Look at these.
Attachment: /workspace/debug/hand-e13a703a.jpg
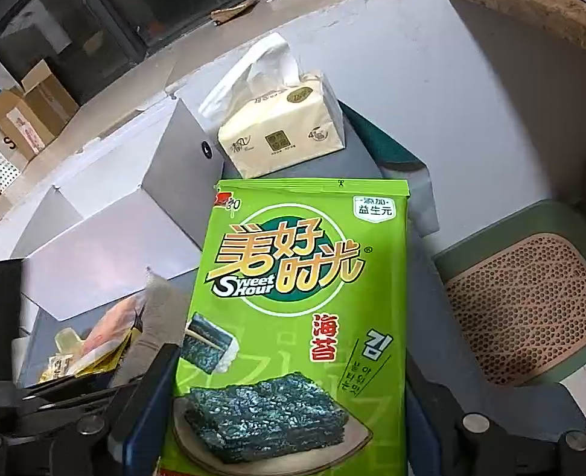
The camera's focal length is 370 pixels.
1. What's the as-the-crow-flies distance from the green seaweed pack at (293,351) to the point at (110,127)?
Approx. 56.7cm.
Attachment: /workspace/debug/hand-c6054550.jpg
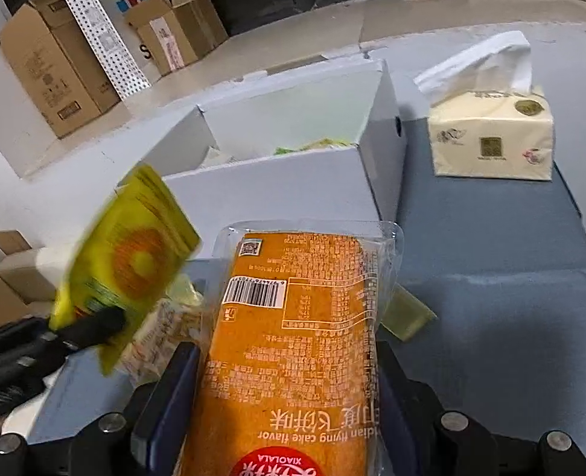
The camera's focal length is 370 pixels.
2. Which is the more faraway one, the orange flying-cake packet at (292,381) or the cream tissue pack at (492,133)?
The cream tissue pack.
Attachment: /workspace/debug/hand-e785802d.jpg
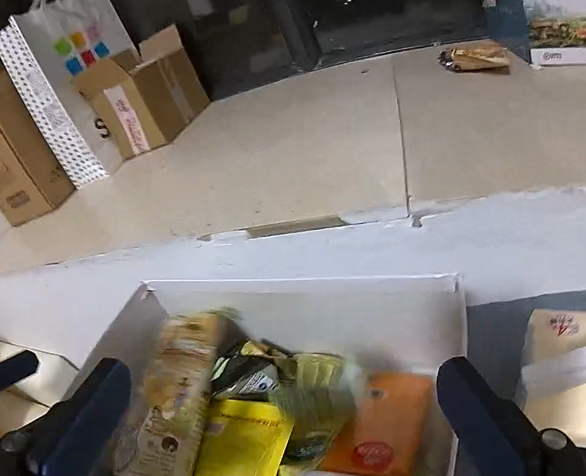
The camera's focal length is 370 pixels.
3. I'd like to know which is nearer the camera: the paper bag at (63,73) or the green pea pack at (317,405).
The green pea pack.
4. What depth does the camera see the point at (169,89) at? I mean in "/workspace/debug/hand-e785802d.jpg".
Approx. 67.5cm.
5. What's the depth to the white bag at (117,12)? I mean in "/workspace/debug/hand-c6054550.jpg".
Approx. 73.5cm.
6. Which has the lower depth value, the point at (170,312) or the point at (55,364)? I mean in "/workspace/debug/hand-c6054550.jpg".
The point at (55,364).
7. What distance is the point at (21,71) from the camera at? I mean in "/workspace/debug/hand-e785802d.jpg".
Approx. 52.1cm.
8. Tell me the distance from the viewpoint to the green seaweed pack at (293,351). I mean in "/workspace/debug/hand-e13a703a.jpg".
Approx. 10.2cm.
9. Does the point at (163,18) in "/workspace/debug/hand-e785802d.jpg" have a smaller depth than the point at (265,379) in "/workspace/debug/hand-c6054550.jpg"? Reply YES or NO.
NO.
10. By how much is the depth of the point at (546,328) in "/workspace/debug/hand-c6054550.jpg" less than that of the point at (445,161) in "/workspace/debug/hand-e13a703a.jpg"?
44.7cm.
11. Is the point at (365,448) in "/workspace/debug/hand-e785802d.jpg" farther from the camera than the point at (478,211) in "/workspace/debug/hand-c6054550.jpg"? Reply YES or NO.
NO.
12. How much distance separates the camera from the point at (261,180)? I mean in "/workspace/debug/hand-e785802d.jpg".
Approx. 39.4cm.
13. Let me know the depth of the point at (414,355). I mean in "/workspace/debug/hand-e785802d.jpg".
Approx. 27.5cm.
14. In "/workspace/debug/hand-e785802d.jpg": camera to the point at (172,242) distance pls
Approx. 35.8cm.
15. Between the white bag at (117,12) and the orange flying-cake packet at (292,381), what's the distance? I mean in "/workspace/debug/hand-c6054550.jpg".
Approx. 98.5cm.
